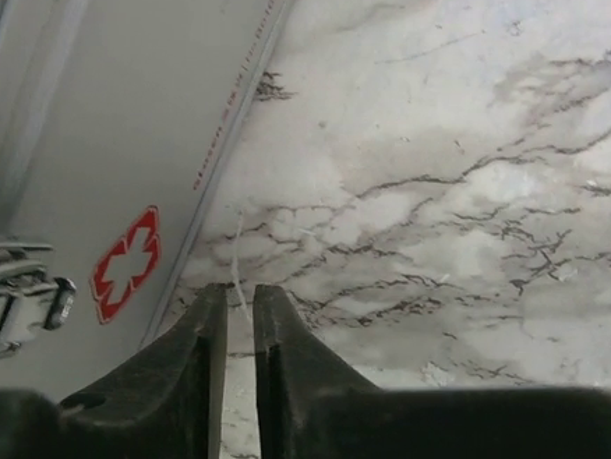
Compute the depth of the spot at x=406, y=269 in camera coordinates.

I'd estimate 7.9 in.

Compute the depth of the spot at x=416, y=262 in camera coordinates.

I'd estimate 7.9 in.

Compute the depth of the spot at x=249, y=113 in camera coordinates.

I'd estimate 8.3 in.

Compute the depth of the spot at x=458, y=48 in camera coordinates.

I'd estimate 7.7 in.

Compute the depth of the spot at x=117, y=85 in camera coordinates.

I'd estimate 4.8 in.

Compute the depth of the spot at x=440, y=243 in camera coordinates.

I'd estimate 7.8 in.

